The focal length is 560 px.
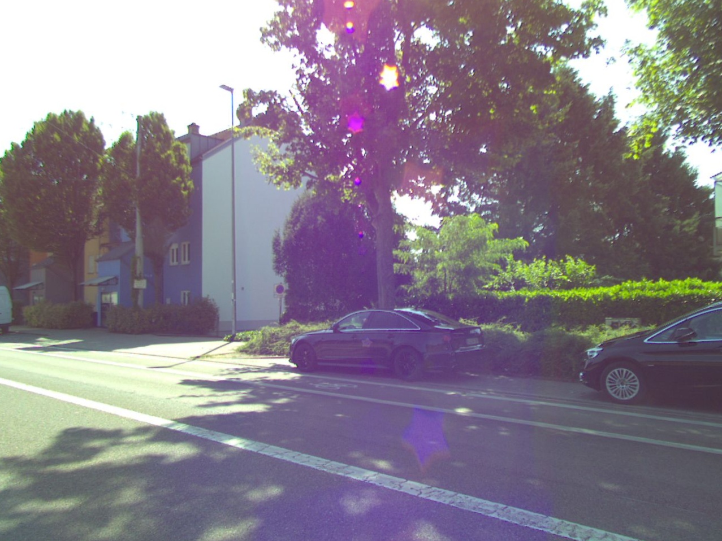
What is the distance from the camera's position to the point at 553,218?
32915 millimetres

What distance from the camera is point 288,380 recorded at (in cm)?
1153

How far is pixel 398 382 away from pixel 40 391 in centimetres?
644

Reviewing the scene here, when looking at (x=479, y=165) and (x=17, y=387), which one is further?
(x=479, y=165)

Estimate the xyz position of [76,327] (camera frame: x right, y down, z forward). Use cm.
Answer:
(-1685, 328, 3326)

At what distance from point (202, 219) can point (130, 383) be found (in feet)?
69.2

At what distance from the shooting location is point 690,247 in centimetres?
4318

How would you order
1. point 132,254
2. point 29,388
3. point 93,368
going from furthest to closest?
point 132,254, point 93,368, point 29,388

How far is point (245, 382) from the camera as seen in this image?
446 inches

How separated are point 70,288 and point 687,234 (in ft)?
139

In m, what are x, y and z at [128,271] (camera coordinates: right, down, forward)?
(-13.17, 0.06, 31.88)

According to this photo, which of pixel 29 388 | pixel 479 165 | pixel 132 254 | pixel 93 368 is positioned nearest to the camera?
pixel 29 388

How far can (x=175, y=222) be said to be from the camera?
2777 cm

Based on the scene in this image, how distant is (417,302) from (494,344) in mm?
6646

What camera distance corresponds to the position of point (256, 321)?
109 ft

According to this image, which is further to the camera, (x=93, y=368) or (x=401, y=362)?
(x=93, y=368)

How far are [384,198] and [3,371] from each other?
10.3m

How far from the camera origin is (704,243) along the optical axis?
4528 cm

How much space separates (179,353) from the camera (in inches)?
739

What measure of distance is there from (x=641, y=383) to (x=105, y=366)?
12160 millimetres

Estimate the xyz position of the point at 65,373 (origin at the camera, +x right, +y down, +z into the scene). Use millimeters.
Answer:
(-6424, 2190, 12180)

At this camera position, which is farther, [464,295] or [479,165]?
[464,295]

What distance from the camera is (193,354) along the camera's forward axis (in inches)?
714
